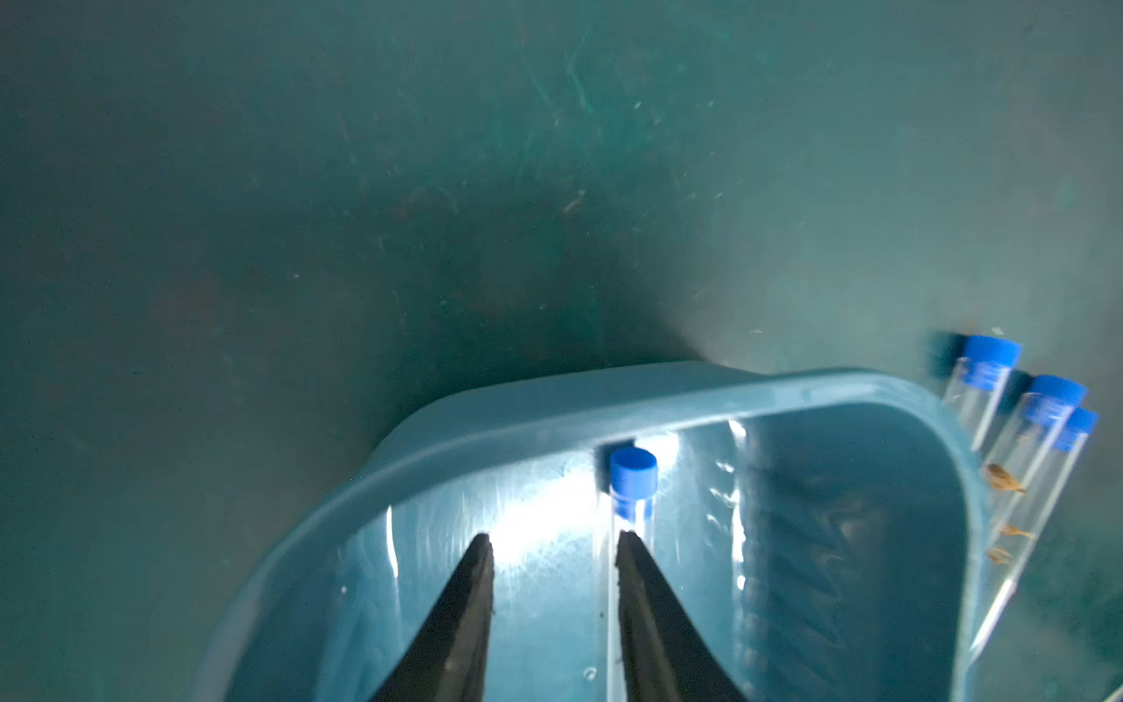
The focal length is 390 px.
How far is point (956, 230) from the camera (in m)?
0.165
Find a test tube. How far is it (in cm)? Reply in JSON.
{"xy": [988, 359], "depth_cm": 16.5}
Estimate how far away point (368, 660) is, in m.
0.116
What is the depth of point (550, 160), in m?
0.118
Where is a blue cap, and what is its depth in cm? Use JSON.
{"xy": [633, 466], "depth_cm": 12.3}
